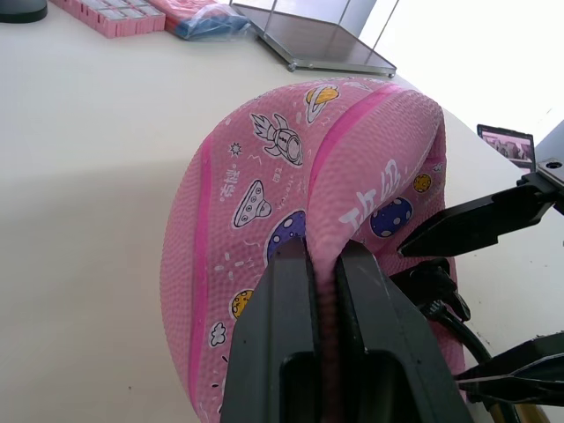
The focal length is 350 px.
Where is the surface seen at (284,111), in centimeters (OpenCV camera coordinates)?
(0.0, -3.4, 12.1)

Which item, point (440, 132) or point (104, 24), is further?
point (104, 24)

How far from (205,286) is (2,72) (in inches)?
11.12

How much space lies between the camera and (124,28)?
0.392m

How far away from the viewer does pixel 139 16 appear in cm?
40.5

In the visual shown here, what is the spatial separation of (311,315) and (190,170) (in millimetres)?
95

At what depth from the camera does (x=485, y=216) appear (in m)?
0.189

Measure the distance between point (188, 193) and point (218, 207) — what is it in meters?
0.018

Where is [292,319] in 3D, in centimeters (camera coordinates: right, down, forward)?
(0.1, 2.0, 6.2)

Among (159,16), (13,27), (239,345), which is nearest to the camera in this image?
(239,345)

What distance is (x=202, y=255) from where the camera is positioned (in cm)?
12.5

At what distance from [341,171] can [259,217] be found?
0.045m

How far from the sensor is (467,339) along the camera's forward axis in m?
0.192

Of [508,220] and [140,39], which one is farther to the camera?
[140,39]

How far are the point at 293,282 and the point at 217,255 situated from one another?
6.0cm

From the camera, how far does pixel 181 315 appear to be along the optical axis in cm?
12.5

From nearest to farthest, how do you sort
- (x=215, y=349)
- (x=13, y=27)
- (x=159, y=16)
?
(x=215, y=349) < (x=13, y=27) < (x=159, y=16)

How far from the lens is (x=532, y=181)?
18.9cm

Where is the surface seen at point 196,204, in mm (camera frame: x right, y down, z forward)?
(-34, -2, 134)

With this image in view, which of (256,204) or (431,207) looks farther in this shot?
(431,207)

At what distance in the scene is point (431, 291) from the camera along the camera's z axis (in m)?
0.186

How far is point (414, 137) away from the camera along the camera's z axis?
0.104 meters

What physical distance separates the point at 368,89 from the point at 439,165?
0.069 meters
